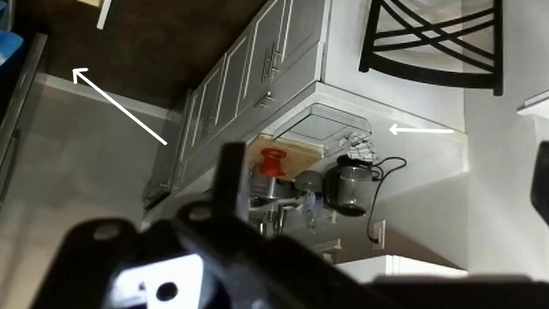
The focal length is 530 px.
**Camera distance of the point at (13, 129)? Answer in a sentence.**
The point at (13, 129) appears at a camera distance of 2.81 m.

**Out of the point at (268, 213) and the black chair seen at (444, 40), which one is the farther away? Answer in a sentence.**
When the point at (268, 213) and the black chair seen at (444, 40) are compared by camera distance, the farther is the point at (268, 213).

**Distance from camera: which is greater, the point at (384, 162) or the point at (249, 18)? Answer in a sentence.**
Ranking the point at (384, 162) and the point at (249, 18) by depth, the farther comes out as the point at (249, 18).

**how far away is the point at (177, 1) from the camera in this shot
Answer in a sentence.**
The camera sees the point at (177, 1) at a depth of 2.82 m.

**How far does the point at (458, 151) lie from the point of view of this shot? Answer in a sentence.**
The photo places the point at (458, 151) at a depth of 1.99 m.

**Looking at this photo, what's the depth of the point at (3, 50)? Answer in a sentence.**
The z-distance from the camera to the point at (3, 50) is 2.11 m.

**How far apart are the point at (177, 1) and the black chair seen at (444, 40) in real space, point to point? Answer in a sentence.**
The straight-line distance between the point at (177, 1) and the black chair seen at (444, 40) is 1.57 m.

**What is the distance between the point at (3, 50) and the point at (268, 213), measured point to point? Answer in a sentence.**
The actual distance between the point at (3, 50) and the point at (268, 213) is close to 1.80 m.

